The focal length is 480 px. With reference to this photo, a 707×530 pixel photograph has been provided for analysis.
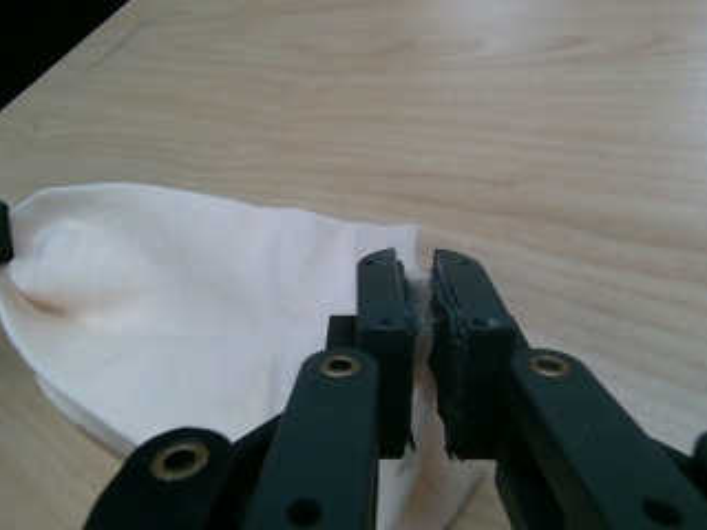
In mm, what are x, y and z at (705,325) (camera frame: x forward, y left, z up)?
(131, -100, -17)

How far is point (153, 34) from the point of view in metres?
0.423

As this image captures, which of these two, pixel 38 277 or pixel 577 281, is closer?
pixel 577 281

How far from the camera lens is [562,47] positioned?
0.731 ft

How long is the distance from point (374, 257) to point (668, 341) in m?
0.091

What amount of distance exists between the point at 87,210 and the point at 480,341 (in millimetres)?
161

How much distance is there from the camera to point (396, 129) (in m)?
0.230

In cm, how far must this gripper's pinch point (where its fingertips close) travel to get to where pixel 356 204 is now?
10.4

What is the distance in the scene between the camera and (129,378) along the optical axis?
0.541 ft

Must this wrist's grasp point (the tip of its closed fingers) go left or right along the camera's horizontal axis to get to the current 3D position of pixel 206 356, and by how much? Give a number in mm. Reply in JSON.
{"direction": "left", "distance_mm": 58}

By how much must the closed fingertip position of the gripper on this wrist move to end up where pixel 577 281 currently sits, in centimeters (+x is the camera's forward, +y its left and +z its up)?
(4.1, -5.9, 0.1)

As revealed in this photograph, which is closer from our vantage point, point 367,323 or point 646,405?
point 367,323

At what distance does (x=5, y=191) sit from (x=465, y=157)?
319mm

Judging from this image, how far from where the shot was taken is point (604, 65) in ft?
0.676

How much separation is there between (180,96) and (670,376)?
1.067 ft

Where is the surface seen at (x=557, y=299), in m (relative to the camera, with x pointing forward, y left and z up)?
(0.152, -0.066, -0.011)

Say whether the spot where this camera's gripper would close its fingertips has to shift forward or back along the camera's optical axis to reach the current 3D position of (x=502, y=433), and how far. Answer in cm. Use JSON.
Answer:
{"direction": "back", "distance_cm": 3.6}

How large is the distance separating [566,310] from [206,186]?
19.0 cm

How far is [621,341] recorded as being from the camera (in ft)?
0.449

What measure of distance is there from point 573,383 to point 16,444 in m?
0.220

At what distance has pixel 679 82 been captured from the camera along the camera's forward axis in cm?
18.5

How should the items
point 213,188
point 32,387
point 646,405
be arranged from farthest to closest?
1. point 213,188
2. point 32,387
3. point 646,405

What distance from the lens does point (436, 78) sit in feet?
0.796

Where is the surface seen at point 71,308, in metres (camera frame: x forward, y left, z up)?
(0.183, 0.105, -0.016)

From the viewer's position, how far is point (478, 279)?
9.3cm

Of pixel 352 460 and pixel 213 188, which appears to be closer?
pixel 352 460

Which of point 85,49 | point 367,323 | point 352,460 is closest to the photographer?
point 352,460
